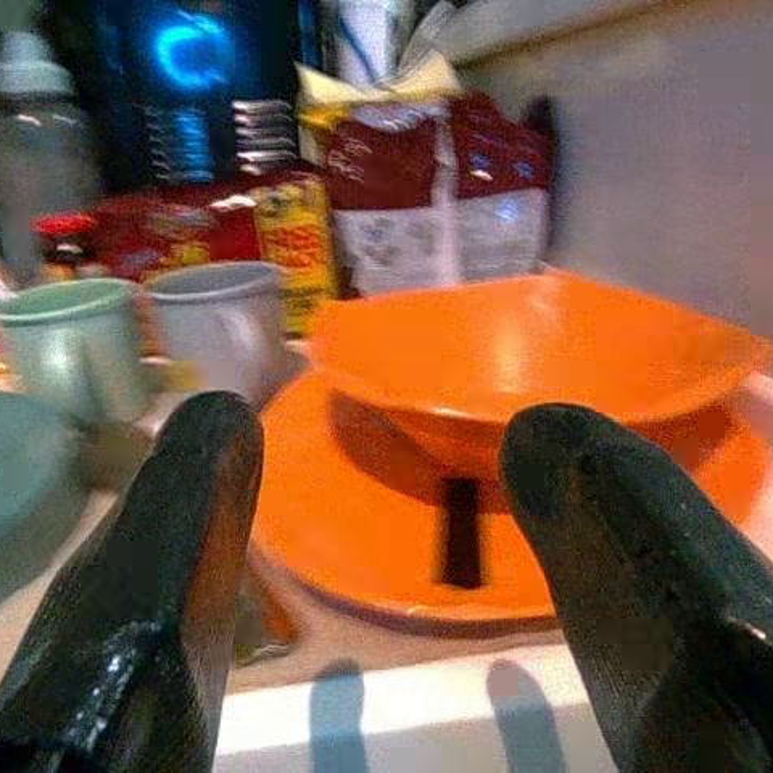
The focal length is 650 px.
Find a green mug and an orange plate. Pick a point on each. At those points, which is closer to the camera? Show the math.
Green mug: pixel (73, 347), depth ≈ 34.8 cm
Orange plate: pixel (355, 532), depth ≈ 25.8 cm
Compare the depths: 25.8 < 34.8
Closer to the camera: orange plate
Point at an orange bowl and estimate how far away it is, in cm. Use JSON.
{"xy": [533, 363], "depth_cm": 35.2}
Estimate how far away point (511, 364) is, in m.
0.36
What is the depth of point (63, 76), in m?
0.56
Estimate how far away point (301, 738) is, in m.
0.18
